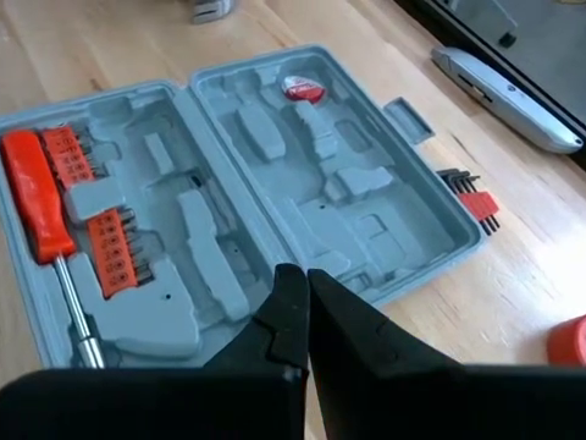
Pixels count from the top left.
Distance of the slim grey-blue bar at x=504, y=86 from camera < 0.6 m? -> Yes
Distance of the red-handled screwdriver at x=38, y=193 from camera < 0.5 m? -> Yes
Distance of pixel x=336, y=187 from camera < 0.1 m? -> No
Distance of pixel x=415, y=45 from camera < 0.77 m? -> Yes
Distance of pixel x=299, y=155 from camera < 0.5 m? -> Yes
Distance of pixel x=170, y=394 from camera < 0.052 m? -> Yes
